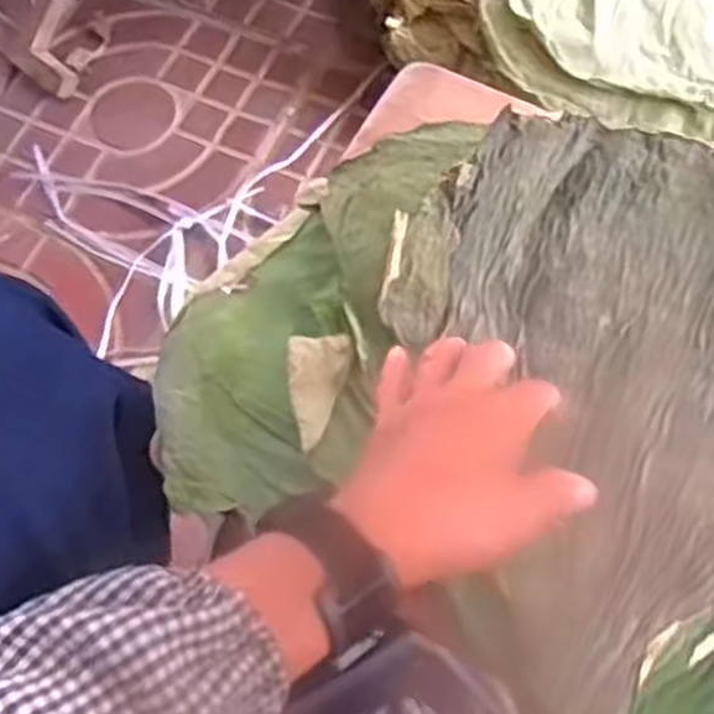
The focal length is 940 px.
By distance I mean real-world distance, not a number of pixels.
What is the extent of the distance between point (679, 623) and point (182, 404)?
278mm

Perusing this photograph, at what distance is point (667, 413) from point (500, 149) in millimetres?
173

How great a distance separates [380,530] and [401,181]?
0.26 metres

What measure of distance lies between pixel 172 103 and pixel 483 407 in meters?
0.66

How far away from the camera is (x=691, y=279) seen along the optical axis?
1.817ft

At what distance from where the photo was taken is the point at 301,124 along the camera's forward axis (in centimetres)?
98.9

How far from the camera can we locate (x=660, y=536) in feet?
1.67

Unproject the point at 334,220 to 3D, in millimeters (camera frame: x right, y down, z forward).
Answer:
(-14, -86, 575)

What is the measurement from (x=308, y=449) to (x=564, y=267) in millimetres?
184

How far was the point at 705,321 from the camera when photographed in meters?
0.55

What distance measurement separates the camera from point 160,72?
1002mm

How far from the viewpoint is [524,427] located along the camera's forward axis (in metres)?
0.46

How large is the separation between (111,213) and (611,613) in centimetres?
65.0

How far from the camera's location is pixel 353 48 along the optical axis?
102.8cm

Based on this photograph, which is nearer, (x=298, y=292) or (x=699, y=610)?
(x=699, y=610)

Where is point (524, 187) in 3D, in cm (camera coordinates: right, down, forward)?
(9.7, -10.1, 54.4)

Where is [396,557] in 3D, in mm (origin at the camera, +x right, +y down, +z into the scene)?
(16, 79, 398)

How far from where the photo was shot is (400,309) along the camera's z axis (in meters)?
0.54

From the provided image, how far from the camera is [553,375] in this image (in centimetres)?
54.1

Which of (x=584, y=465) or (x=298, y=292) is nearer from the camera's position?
(x=584, y=465)
